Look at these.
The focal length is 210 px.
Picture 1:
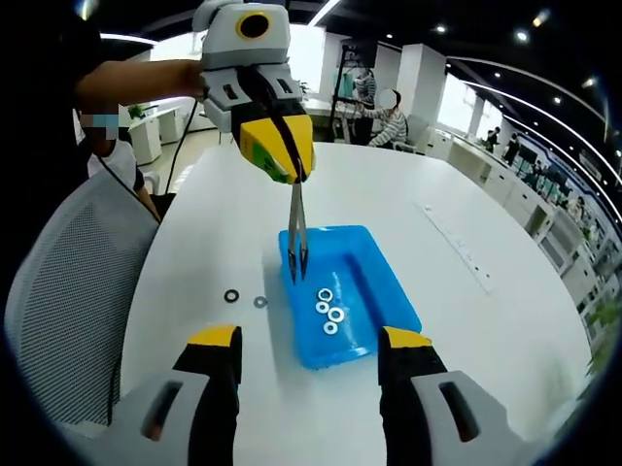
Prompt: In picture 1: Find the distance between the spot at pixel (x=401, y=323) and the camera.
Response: 7.7 inches.

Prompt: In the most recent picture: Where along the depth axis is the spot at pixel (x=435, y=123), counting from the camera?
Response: 133.2 inches.

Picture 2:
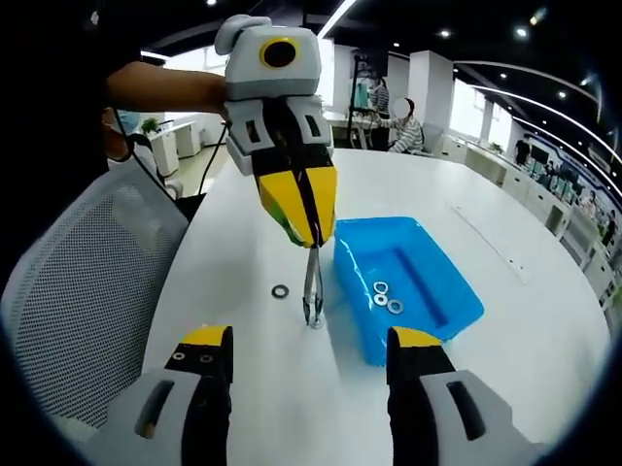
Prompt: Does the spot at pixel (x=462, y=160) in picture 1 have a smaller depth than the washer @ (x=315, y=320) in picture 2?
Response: Nope.

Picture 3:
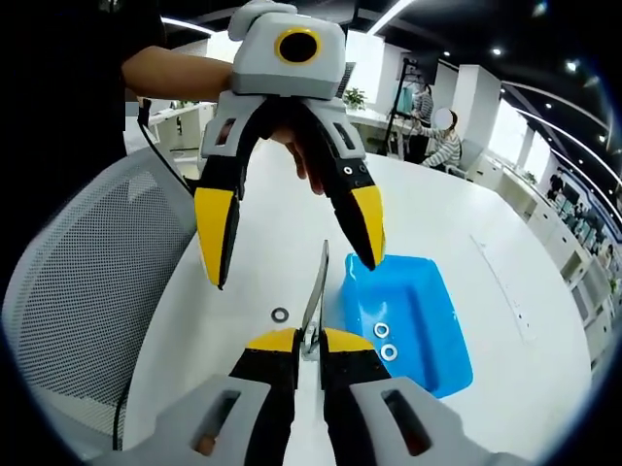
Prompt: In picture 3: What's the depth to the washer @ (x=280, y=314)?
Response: 8.5 inches.

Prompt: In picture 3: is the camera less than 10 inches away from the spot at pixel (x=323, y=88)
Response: Yep.

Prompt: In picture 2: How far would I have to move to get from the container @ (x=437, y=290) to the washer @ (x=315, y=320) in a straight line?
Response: 5.8 inches.

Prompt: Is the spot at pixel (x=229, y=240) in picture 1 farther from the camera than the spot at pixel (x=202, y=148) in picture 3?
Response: Yep.

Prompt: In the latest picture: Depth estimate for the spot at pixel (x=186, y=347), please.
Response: 6.5 inches.

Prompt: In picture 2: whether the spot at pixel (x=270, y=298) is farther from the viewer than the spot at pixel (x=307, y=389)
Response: Yep.

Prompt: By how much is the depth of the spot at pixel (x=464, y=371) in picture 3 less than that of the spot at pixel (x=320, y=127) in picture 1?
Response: 93.1 inches.

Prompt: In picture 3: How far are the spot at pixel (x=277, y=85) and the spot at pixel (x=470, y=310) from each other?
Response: 14.4 inches.

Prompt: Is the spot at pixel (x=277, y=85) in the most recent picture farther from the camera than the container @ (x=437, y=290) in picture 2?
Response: Nope.

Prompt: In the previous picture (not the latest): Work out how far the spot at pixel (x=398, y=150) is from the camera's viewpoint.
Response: 69.3 inches.

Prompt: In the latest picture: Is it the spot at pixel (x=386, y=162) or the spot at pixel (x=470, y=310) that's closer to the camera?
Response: The spot at pixel (x=470, y=310).

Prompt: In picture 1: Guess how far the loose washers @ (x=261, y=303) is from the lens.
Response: 9.2 inches.

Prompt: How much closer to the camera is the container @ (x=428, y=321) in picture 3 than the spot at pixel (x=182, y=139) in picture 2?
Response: 110.6 inches.

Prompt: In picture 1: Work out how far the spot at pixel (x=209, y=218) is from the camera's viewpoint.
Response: 13.5 inches.

